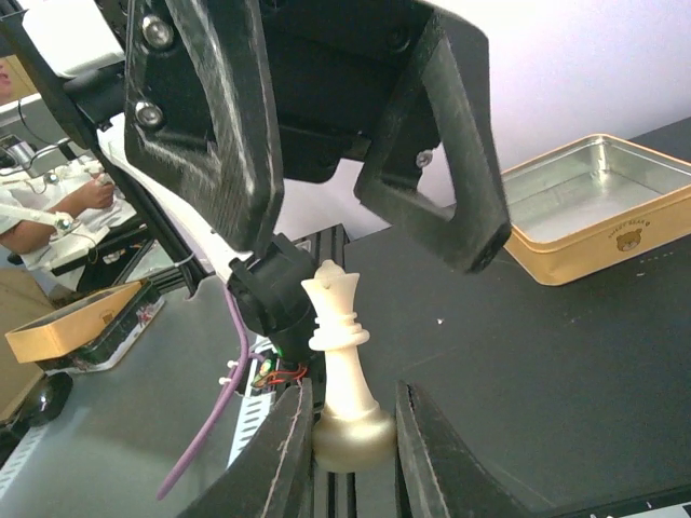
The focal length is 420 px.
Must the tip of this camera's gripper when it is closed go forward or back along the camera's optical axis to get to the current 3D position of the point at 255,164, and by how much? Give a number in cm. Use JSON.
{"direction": "back", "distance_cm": 2.4}

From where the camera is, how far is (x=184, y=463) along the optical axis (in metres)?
0.43

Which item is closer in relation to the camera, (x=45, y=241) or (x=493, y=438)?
(x=493, y=438)

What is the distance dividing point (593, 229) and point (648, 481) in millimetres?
228

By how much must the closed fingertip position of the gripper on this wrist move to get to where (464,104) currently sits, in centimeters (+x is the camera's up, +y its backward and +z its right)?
(7.3, -1.1, 2.9)

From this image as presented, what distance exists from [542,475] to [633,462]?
0.193 feet

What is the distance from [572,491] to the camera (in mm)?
284

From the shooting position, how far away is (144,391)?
584 mm

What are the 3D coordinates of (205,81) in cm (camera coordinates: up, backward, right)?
(3.6, -8.4, -2.7)

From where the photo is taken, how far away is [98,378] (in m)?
0.66

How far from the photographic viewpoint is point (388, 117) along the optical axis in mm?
143

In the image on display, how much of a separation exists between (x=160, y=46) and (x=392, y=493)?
13.46 inches

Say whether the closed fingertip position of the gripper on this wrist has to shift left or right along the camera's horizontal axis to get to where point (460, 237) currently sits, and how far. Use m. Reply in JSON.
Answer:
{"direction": "right", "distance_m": 0.026}

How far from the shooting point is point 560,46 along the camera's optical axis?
0.62 m

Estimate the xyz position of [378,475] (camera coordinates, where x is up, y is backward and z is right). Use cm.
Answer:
(-18.0, -35.0, 3.1)

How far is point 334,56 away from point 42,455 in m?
0.67

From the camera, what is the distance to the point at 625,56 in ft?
2.05

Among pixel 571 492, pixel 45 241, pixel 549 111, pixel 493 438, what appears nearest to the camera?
pixel 571 492

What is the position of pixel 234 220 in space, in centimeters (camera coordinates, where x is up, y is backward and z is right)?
(0.7, -7.9, -2.0)

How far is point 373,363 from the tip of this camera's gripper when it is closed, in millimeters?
373

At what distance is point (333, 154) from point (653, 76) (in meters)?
0.73

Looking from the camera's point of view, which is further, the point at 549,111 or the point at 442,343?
the point at 549,111

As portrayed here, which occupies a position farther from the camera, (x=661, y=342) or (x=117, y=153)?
(x=117, y=153)

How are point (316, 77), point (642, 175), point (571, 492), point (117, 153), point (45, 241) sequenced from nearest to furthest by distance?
point (316, 77) → point (571, 492) → point (117, 153) → point (642, 175) → point (45, 241)

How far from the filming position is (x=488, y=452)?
1.079 feet

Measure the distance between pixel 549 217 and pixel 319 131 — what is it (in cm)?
49.8

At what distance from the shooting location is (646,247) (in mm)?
428
